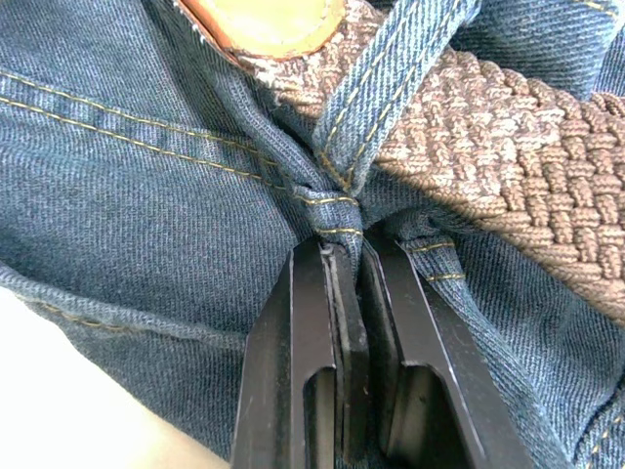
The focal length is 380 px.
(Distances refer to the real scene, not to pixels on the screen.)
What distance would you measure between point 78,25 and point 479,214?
109mm

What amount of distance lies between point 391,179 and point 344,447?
51 millimetres

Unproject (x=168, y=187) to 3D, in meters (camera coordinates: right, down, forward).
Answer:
(-0.035, -0.011, 0.094)

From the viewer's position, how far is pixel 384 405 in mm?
62

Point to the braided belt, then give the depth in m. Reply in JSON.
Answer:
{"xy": [509, 186], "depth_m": 0.071}

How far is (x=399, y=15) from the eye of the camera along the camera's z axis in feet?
0.232

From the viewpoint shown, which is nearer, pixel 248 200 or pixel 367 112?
pixel 367 112

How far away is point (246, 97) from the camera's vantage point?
0.084 meters

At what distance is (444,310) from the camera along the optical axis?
65 millimetres

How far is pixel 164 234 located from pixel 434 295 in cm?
6.2

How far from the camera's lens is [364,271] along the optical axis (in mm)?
76

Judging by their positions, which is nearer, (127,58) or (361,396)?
(361,396)

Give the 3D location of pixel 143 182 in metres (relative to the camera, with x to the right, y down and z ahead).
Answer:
(-0.041, -0.012, 0.093)

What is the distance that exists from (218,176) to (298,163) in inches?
1.06

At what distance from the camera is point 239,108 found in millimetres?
85

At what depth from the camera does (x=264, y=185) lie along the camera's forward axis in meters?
0.097

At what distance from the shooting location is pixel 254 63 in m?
0.075
